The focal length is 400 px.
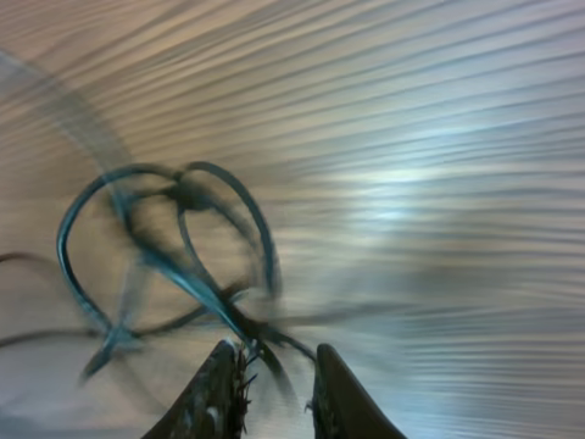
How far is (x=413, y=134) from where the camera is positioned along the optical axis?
0.681ft

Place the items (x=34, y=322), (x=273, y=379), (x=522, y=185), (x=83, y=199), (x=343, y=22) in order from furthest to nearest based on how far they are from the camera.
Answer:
(x=34, y=322) > (x=83, y=199) > (x=273, y=379) > (x=343, y=22) > (x=522, y=185)

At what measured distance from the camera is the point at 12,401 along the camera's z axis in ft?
1.104

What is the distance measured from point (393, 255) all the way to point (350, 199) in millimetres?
38

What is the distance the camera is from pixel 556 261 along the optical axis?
0.189 m

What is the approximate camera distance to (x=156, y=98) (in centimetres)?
26.2

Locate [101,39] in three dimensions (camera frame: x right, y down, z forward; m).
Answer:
(-0.135, -0.127, 0.275)

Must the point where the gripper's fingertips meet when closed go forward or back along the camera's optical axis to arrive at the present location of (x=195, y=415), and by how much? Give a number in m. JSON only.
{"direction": "back", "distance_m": 0.034}

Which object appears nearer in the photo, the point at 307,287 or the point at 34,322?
the point at 307,287

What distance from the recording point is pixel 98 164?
0.283 m

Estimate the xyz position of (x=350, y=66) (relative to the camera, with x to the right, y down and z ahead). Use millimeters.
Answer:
(32, -84, 216)

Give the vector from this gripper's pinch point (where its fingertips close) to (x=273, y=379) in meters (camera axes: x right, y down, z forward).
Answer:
(-0.010, 0.066, 0.152)

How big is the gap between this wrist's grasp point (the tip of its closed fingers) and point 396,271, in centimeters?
13.4

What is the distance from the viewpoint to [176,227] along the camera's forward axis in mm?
264

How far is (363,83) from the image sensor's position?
0.703 feet

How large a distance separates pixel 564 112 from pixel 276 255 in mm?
163

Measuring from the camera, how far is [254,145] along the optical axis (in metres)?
0.240

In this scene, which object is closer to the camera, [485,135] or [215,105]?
[485,135]

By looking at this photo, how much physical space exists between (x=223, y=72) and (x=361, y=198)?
11.5 centimetres

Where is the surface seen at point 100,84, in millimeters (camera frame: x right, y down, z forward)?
(-137, -96, 278)

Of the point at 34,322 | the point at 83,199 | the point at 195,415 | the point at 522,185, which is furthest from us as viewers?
the point at 34,322

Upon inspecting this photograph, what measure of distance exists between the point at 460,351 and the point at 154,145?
0.735 ft

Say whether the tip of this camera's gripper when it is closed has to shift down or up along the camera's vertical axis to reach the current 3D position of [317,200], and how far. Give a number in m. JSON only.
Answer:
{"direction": "up", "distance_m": 0.045}

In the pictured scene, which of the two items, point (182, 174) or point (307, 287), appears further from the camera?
point (182, 174)

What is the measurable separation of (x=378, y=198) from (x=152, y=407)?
219mm

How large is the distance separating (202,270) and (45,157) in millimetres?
162

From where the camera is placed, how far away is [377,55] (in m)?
0.211
